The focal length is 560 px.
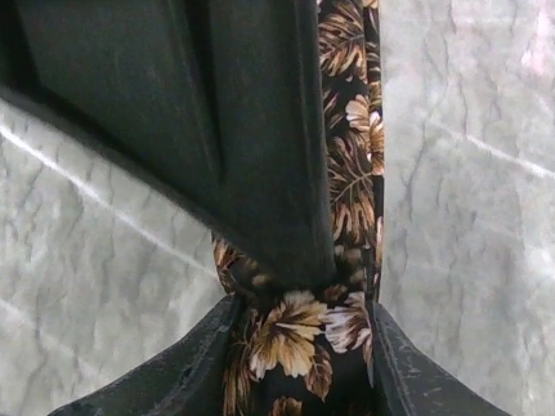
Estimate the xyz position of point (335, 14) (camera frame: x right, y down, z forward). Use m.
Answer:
(0.015, -0.048, 0.142)

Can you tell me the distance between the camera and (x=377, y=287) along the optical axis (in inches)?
5.56

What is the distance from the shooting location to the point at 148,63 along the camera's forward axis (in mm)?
101

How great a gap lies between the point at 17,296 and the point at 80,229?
26 millimetres

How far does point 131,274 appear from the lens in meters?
0.16

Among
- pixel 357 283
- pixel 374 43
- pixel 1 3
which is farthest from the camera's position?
pixel 374 43

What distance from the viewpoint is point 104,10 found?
0.10m

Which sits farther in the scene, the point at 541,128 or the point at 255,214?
the point at 541,128

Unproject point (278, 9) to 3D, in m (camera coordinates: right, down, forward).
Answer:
(0.001, -0.032, 0.092)

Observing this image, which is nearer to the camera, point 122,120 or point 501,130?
point 122,120

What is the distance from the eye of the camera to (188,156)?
0.11 m

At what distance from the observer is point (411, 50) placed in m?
0.18

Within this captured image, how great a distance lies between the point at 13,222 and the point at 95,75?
3.44 inches

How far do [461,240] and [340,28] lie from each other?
0.07 metres

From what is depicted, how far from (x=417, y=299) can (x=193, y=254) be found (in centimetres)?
6.5

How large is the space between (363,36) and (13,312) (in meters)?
0.12

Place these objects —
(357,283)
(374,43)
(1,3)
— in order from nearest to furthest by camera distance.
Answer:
(1,3), (357,283), (374,43)

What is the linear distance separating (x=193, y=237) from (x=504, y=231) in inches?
3.55

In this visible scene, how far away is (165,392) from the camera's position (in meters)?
0.08

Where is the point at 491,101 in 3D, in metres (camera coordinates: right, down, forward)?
(0.067, -0.033, 0.170)

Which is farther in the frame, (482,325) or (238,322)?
(482,325)

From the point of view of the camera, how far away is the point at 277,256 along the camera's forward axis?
0.392ft

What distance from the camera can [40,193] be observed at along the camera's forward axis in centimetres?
17.6
